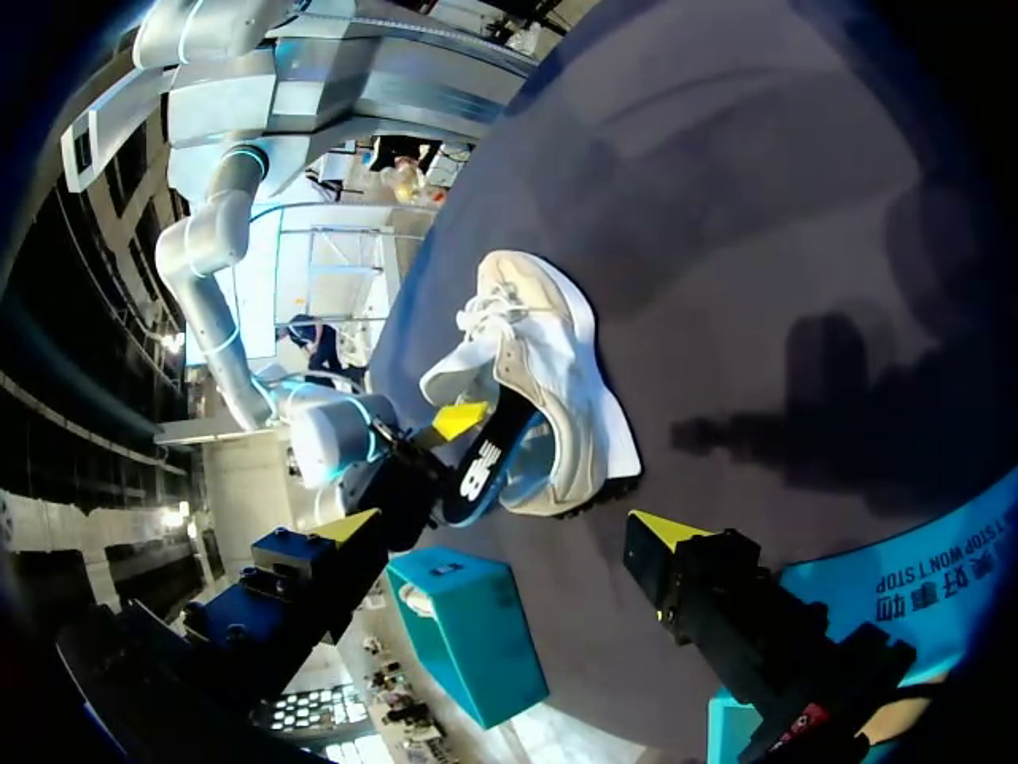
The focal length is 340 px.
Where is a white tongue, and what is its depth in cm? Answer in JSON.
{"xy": [457, 370], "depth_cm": 25.4}
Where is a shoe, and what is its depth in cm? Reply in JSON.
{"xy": [525, 354], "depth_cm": 27.1}
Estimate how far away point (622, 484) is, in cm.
30.2
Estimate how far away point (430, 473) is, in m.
0.295
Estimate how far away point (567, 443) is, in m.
0.254
